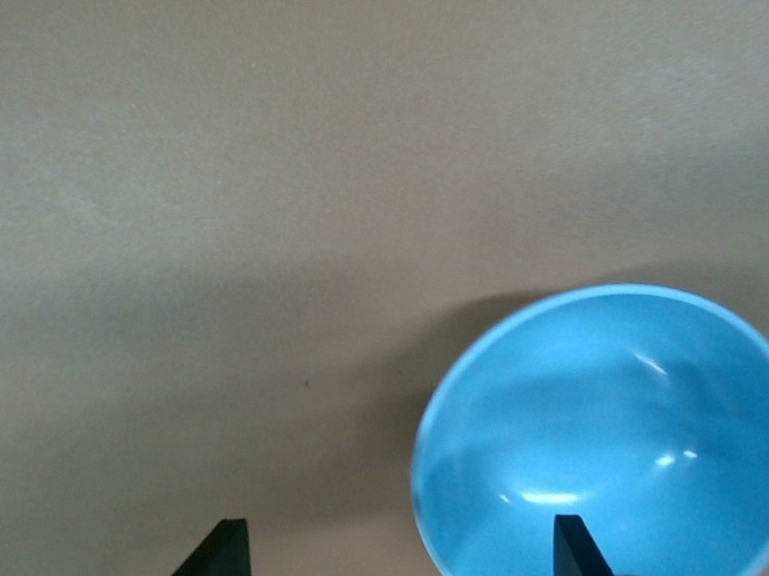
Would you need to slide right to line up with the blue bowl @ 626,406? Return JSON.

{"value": true}

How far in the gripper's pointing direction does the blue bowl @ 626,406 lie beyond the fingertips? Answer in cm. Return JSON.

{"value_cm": 5.9}

